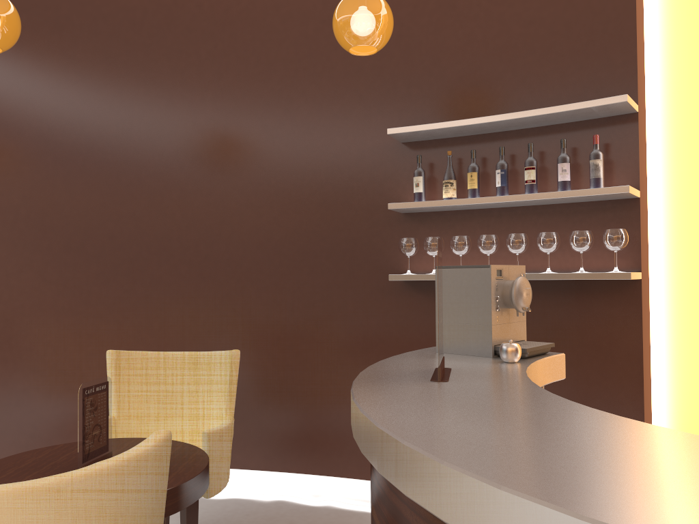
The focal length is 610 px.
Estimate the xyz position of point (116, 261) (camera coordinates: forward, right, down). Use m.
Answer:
(4.27, -1.64, 0.00)

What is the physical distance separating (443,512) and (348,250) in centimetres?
299

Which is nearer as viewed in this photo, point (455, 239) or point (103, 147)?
point (455, 239)

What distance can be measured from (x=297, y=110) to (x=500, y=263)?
168 centimetres

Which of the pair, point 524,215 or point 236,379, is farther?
point 524,215

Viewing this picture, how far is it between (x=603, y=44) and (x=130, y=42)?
3.13 metres

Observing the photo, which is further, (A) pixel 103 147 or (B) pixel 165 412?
(A) pixel 103 147

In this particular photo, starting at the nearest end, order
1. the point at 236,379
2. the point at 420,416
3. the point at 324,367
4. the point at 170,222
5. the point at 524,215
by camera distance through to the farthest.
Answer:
the point at 420,416 → the point at 236,379 → the point at 524,215 → the point at 324,367 → the point at 170,222

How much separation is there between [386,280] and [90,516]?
2683 mm

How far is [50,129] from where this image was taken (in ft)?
14.2

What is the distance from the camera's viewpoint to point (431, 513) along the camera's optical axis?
1118mm

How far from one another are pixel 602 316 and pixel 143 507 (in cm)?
259

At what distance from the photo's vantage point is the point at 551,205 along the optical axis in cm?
339

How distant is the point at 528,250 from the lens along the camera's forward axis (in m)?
3.45

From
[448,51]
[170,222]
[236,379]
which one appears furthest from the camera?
[170,222]

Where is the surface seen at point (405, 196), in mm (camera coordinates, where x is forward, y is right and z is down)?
(3800, 349, -409)

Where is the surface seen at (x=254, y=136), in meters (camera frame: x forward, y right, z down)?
(4.13, -0.64, -0.86)

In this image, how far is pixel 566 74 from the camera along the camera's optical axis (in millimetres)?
3355

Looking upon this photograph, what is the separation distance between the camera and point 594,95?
3.27 meters

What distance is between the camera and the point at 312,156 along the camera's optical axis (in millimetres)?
4022

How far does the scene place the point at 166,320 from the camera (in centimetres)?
422

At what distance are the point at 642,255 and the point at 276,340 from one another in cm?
228

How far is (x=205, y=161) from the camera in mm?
4198
